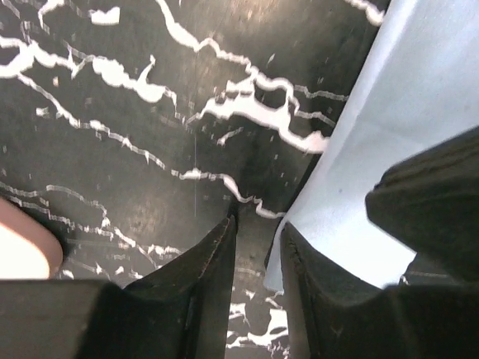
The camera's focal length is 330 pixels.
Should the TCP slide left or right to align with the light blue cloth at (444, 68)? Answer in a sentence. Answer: In the photo, the light blue cloth at (444, 68) is found to the right of the gripper.
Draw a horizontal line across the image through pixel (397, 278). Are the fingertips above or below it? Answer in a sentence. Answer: The fingertips appear above pixel (397, 278) in the image.
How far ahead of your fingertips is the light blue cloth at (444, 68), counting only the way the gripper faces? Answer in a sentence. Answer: Looking down the gripper's axis, the fingertips are behind the light blue cloth at (444, 68) by 3.3 cm.
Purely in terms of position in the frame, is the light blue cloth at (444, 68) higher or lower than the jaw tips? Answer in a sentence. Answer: The light blue cloth at (444, 68) is higher in the frame.
